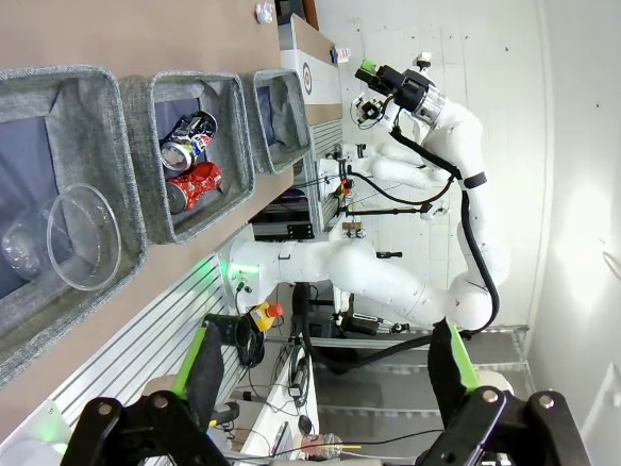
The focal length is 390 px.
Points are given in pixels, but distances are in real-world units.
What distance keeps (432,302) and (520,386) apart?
3.41 metres

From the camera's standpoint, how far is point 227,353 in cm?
103.4

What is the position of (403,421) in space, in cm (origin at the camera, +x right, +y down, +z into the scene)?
(80.1, 160.7, 295.9)

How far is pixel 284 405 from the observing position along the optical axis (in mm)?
1135

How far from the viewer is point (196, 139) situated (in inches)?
22.38

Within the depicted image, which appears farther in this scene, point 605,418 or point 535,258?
point 535,258

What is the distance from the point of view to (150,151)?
1.359 ft

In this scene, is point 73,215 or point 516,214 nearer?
point 73,215

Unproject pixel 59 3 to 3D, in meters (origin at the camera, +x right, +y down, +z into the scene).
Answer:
(-0.291, -0.268, 0.321)

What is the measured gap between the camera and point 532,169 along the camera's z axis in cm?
343.1

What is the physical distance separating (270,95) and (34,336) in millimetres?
849

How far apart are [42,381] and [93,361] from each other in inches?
10.40

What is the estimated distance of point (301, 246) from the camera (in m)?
1.03

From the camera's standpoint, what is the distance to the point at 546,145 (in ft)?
10.86

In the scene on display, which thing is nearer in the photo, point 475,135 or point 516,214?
point 475,135

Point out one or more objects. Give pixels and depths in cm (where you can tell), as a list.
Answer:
- crushed red can (195, 182): 56.5 cm
- clear plastic cup (83, 236)
- dark printed can (188, 140): 55.6 cm

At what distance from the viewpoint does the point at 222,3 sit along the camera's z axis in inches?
28.01

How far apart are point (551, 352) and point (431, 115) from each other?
337.4 centimetres
